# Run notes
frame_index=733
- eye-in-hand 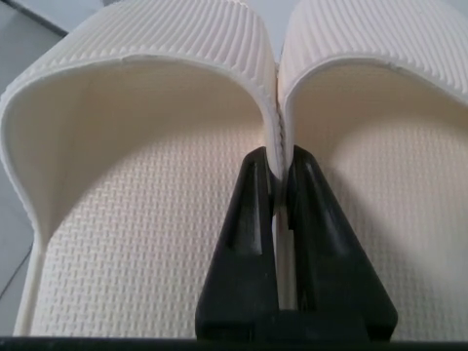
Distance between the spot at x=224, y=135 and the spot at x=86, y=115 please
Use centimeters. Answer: 9.7 cm
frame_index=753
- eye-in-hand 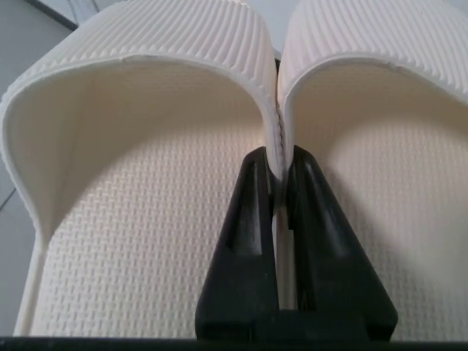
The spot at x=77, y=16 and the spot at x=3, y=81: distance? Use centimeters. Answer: 64.5 cm
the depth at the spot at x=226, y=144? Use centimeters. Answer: 22.3 cm
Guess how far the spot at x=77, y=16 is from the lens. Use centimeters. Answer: 92.4 cm
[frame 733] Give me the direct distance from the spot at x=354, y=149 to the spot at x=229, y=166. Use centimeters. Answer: 8.5 cm
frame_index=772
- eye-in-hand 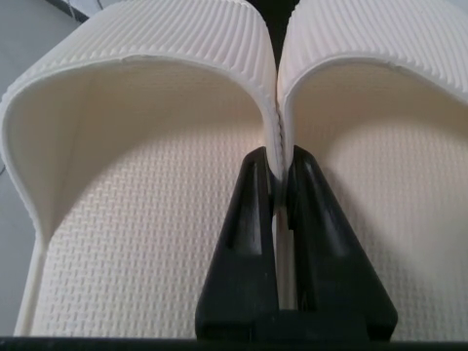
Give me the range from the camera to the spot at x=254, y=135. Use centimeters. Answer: 21.2 cm
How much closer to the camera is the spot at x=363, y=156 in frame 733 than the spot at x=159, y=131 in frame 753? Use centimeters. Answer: 3.3 cm
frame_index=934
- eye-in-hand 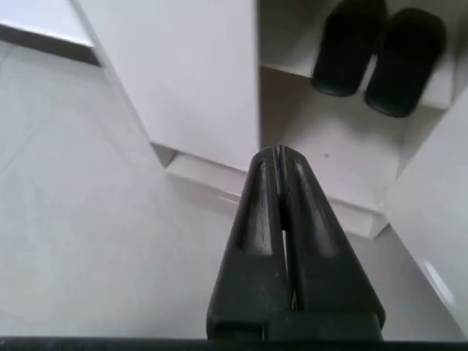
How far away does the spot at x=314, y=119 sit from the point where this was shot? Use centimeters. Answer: 65.3 cm
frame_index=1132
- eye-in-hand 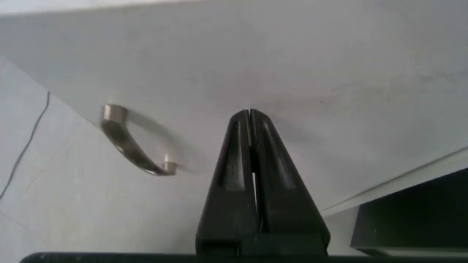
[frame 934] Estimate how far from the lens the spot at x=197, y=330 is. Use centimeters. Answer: 64.1 cm
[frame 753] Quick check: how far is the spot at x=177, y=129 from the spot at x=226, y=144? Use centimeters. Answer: 3.8 cm
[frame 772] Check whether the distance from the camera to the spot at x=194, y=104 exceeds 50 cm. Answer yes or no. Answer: No
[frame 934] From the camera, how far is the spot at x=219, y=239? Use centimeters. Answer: 71.6 cm
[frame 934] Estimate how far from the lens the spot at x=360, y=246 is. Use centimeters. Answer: 67.6 cm
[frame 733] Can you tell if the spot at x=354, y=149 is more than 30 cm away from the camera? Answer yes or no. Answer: No
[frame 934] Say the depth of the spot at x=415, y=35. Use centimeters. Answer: 36.7 cm
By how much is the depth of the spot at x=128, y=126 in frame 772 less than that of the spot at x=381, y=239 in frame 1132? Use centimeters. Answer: 41.5 cm
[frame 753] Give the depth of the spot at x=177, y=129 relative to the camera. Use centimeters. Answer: 22.9 cm
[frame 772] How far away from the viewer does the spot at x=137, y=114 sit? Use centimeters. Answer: 22.1 cm
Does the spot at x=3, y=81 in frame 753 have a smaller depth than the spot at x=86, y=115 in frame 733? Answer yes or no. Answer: No
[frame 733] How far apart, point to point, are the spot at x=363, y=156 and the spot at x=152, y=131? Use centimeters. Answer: 14.8 cm
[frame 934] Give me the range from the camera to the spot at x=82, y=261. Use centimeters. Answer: 74.2 cm
